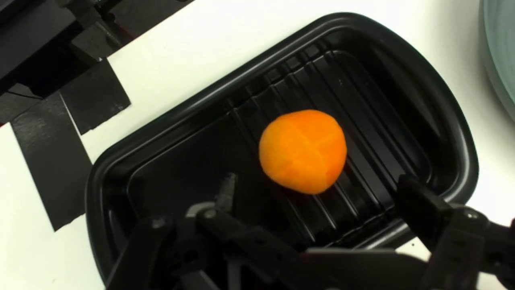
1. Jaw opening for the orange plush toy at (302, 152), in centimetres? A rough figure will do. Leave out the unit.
6
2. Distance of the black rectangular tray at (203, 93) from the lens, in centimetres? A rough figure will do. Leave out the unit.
21
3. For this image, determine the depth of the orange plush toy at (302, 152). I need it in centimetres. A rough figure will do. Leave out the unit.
18
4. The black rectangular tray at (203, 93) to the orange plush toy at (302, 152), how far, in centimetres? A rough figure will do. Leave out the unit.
8
